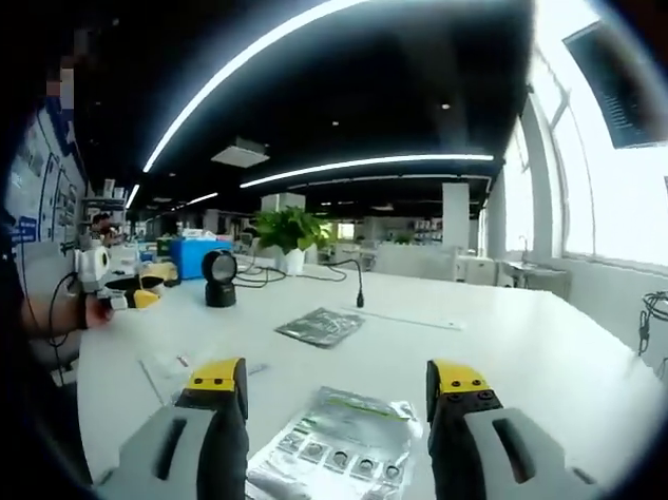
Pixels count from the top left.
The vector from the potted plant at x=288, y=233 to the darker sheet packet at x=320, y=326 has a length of 0.612 m.
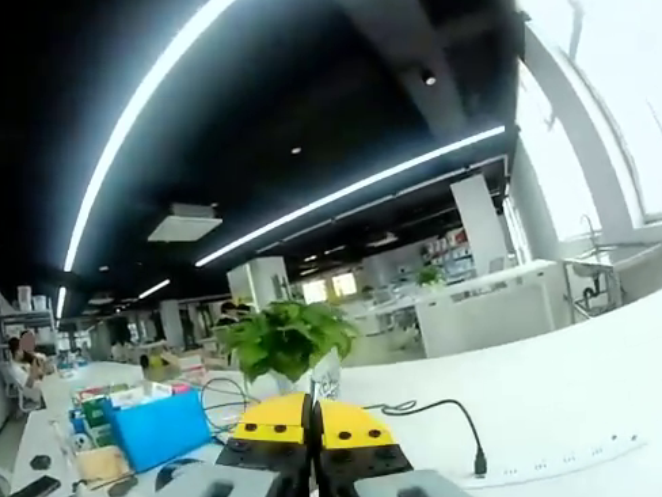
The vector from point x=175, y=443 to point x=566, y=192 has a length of 3.547 m.
